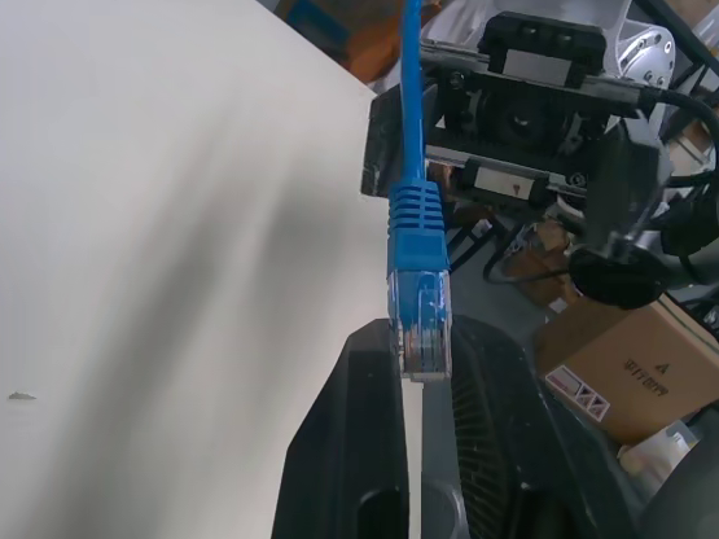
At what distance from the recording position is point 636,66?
0.239 m

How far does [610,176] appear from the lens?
5.34 inches

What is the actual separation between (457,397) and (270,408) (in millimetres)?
163

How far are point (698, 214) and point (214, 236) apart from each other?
0.275m

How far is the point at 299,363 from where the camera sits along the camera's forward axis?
25.8 centimetres

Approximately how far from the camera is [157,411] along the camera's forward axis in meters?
0.196

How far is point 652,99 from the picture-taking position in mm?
152

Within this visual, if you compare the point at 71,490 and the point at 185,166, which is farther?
the point at 185,166

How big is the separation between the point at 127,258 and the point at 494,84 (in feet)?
0.569

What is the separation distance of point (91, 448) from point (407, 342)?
0.442 feet

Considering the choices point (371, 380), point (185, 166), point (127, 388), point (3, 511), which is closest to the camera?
point (371, 380)

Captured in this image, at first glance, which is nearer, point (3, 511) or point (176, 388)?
point (3, 511)

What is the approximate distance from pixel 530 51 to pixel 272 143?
0.267m

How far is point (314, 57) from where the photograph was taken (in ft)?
1.926

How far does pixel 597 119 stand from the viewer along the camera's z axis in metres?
0.155

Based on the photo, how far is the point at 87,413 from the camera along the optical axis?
17.8 centimetres

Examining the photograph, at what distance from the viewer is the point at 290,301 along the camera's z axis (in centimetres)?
28.5

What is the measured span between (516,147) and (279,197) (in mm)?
203

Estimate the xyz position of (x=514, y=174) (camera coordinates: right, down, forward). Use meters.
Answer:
(0.052, -0.032, 0.171)

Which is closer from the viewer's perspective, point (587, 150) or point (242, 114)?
point (587, 150)

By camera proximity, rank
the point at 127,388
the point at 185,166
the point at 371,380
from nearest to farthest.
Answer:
the point at 371,380 < the point at 127,388 < the point at 185,166

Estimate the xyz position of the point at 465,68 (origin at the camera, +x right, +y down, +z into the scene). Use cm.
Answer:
(3.4, -6.4, 16.3)

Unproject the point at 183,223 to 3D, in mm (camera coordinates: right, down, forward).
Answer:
(-93, -24, 274)
